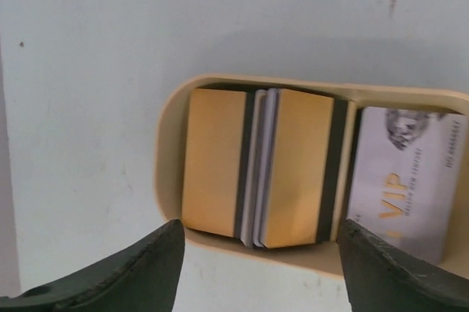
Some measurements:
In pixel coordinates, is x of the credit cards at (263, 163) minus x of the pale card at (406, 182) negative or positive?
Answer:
Negative
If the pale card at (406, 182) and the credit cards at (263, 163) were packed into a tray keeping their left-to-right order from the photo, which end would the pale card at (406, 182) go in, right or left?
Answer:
Right
